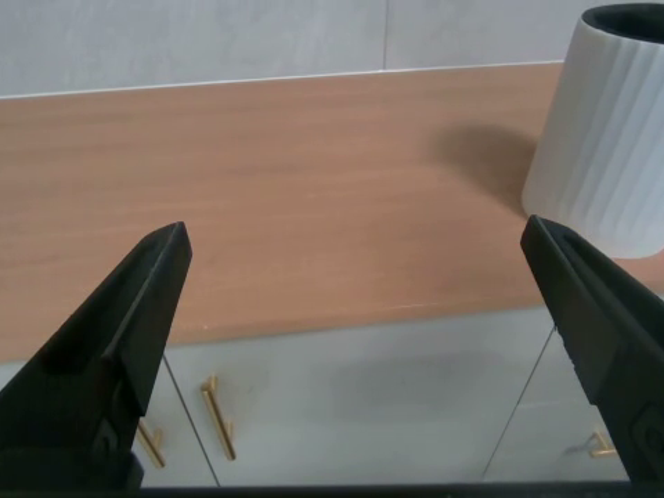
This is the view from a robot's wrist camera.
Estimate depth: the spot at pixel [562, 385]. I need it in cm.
55 centimeters
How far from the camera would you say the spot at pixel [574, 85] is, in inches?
15 inches
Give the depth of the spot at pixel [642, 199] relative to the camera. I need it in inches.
15 inches
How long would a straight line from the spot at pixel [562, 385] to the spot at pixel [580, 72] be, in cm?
37 centimeters
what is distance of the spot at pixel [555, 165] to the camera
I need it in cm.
42 centimeters
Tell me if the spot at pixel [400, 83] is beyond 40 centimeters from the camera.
yes
